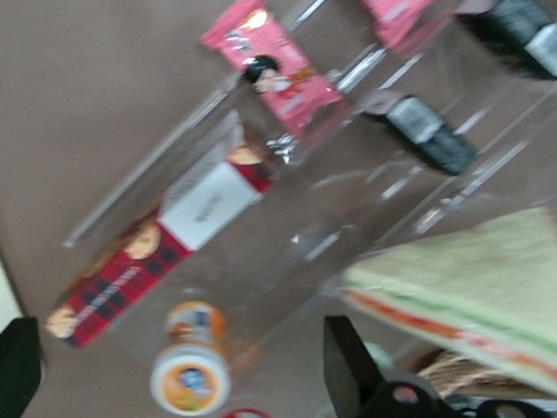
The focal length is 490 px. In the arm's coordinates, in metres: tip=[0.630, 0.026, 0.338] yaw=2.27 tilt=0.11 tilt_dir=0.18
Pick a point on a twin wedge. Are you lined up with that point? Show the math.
Twin wedge: at (488, 286)
Where the gripper would land: (223, 148)
Error right in the image: about 0.168 m
Error up in the image: about -0.061 m
Image right, in the arm's axes = (cos(yaw), sin(yaw)) = (cos(2.27), sin(2.27)) = (-0.644, 0.765)
Image up, in the arm's axes = (-sin(yaw), cos(yaw)) = (-0.765, -0.644)
Move = error right * image right + error up * image up = 0.168 * (-0.644, 0.765) + (-0.061) * (-0.765, -0.644) = (-0.062, 0.168) m
Goal = tip + move = (0.630, 0.026) + (-0.062, 0.168) = (0.568, 0.194) m
Length of the move = sqrt((-0.062)^2 + 0.168^2) = 0.179 m
Lined up (within 0.02 m)? 0.179 >= 0.02, so no
